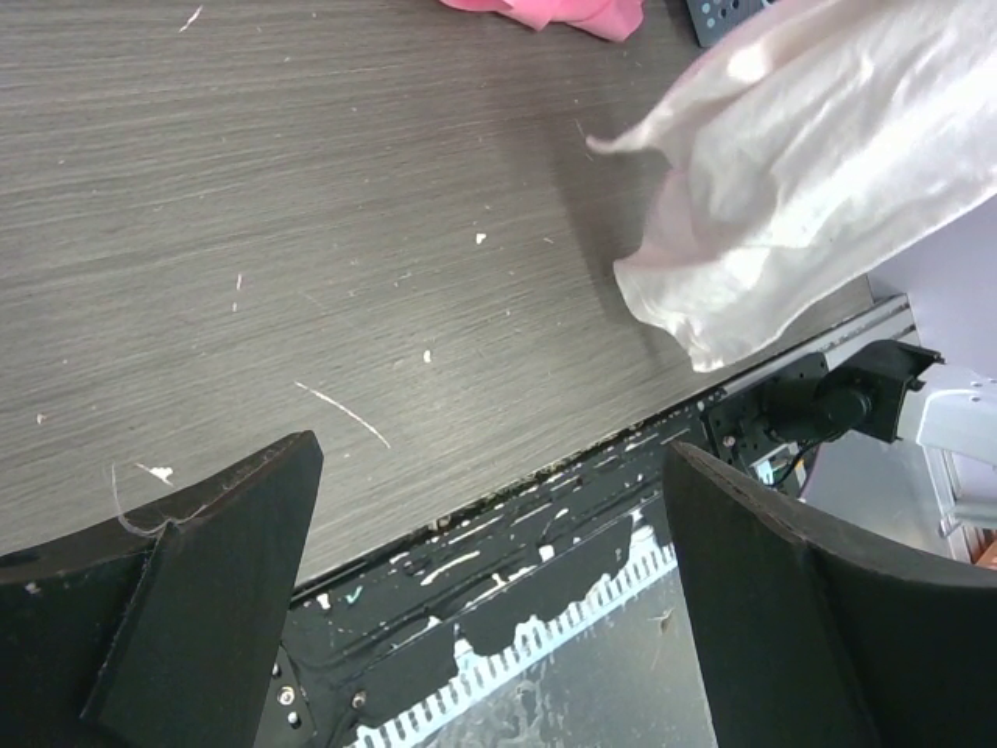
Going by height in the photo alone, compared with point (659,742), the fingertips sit higher.
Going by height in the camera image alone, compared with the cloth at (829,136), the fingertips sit lower.
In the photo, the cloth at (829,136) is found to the right of the gripper.
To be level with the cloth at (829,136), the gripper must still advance 25.7 cm.
